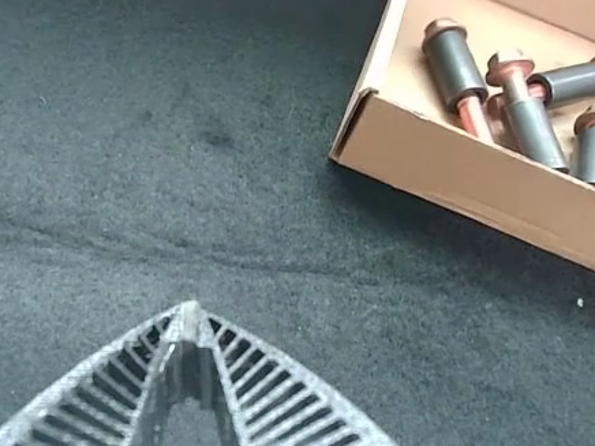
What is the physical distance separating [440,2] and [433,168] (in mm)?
129

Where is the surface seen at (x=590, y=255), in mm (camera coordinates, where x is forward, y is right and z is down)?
(244, 109, 12)

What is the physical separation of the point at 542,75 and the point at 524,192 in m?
0.081

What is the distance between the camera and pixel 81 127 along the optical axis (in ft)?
0.703

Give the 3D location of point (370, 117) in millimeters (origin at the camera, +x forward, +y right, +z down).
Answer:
(218, 25, -36)

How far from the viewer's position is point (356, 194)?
23.6 cm

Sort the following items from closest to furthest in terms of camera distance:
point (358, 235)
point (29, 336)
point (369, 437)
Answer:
point (369, 437) → point (29, 336) → point (358, 235)

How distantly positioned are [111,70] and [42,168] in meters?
0.052

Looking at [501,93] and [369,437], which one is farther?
[501,93]

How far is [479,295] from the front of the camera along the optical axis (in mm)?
228

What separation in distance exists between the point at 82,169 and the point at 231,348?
0.394ft

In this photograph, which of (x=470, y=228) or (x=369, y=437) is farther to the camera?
(x=470, y=228)

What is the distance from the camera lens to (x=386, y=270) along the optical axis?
0.221 meters

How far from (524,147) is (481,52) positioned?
0.070m

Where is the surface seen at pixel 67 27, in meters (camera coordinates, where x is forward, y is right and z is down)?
(0.236, -0.090, -0.076)

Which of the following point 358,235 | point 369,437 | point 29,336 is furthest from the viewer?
point 358,235

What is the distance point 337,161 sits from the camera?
240 mm

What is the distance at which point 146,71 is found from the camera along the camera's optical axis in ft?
0.775

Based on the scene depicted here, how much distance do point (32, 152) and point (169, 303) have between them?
0.071 meters

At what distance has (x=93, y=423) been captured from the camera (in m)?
0.087

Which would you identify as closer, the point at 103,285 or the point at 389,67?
the point at 103,285

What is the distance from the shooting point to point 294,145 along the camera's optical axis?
239 mm

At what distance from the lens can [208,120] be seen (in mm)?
233
